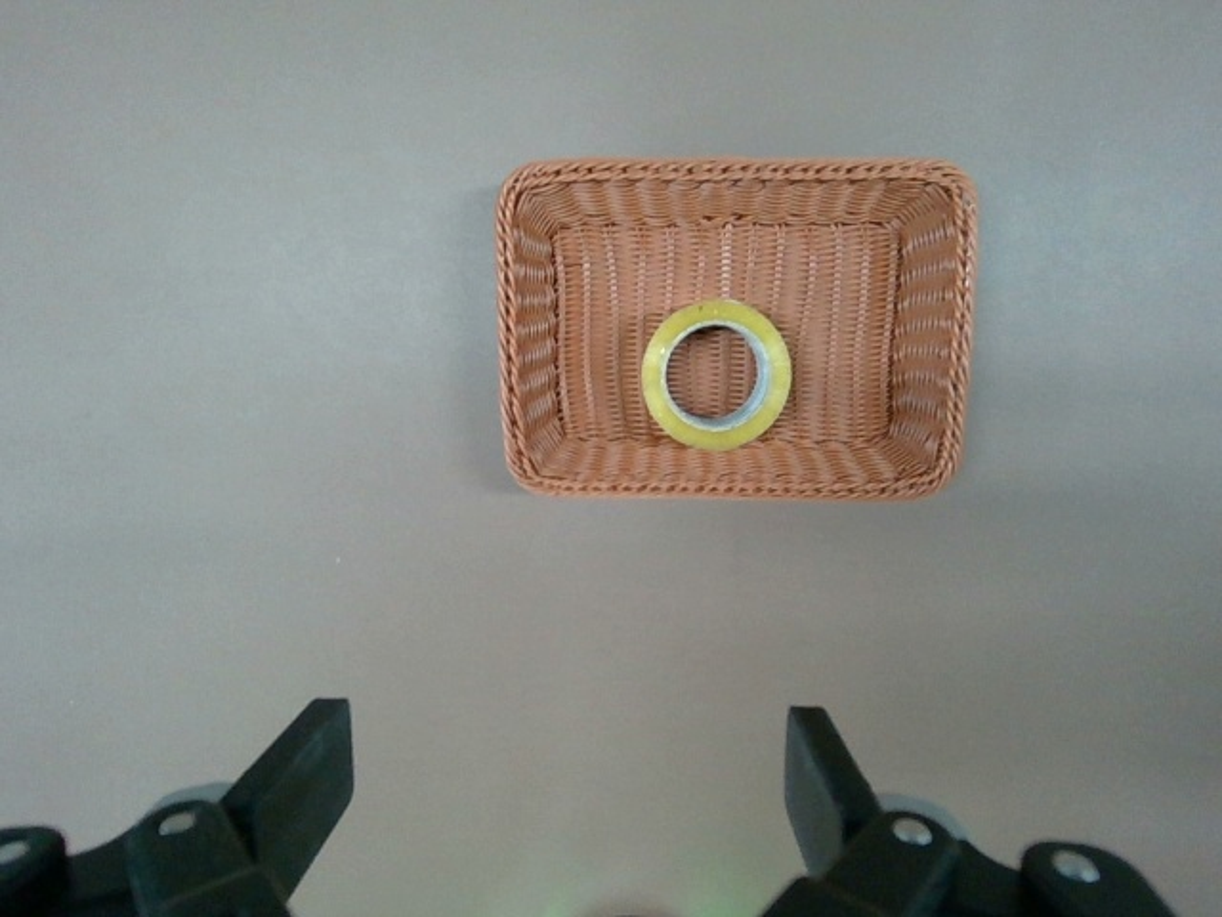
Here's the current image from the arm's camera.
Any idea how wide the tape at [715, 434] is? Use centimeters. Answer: Maybe 11.6 cm.
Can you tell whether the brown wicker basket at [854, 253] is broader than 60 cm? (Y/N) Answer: N.
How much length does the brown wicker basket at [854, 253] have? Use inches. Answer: Approximately 13.5 in.
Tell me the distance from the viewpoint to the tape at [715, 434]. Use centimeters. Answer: Roughly 58.7 cm.
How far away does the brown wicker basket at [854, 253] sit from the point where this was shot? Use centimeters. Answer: About 58.5 cm.
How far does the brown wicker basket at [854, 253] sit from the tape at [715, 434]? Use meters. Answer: 0.181 m or so.
